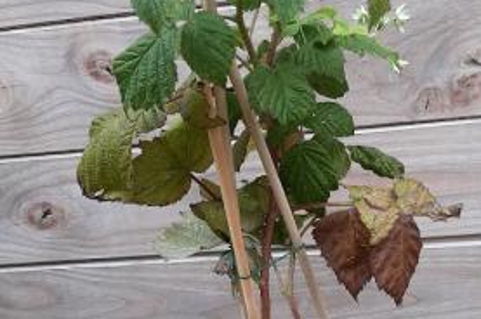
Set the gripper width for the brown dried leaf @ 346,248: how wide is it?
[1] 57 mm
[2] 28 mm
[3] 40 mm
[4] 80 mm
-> 3
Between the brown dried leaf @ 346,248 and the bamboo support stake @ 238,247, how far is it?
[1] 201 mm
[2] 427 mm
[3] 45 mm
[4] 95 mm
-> 4
